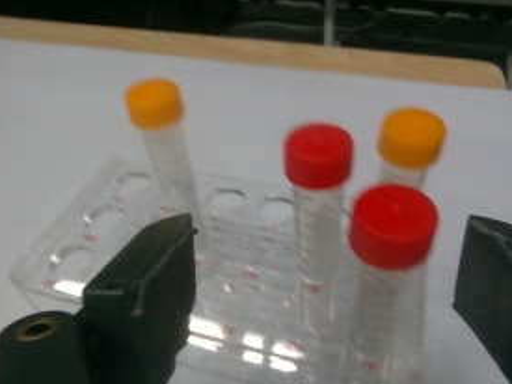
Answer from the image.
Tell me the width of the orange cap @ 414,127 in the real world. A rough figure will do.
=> Roughly 2 cm.
